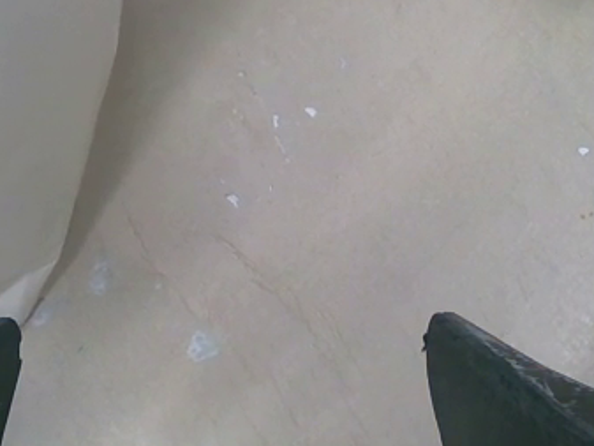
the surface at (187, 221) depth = 0.392 metres
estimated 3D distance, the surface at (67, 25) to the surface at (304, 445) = 0.242 metres
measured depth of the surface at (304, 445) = 0.370 metres
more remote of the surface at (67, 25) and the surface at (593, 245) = The surface at (593, 245)
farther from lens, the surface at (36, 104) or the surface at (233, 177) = The surface at (233, 177)
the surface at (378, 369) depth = 0.381 metres
